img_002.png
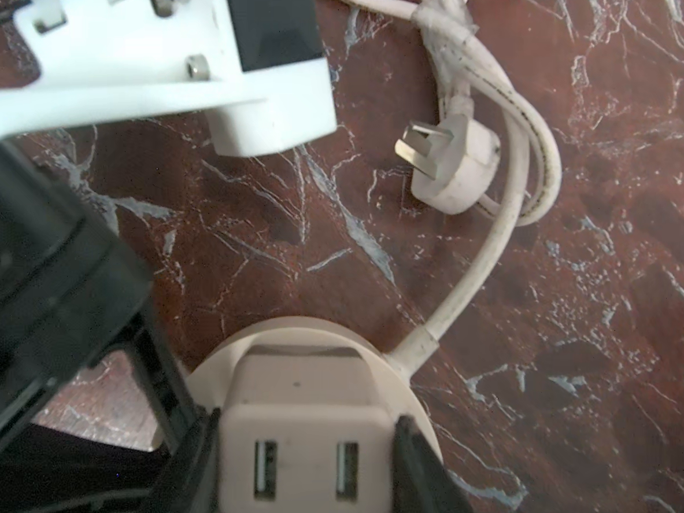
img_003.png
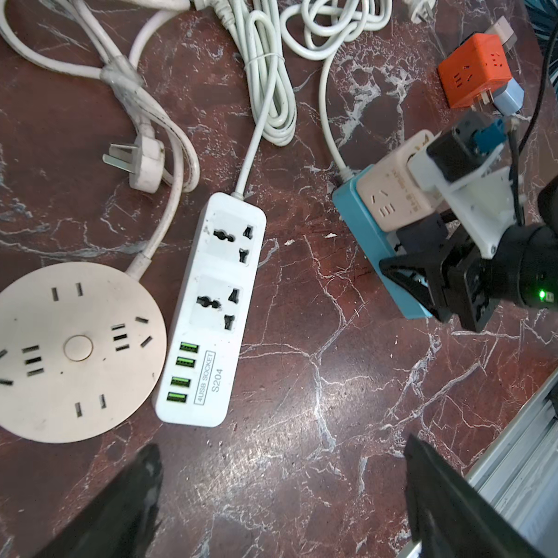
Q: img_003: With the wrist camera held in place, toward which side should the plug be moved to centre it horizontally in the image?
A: Right
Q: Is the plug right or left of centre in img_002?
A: Right
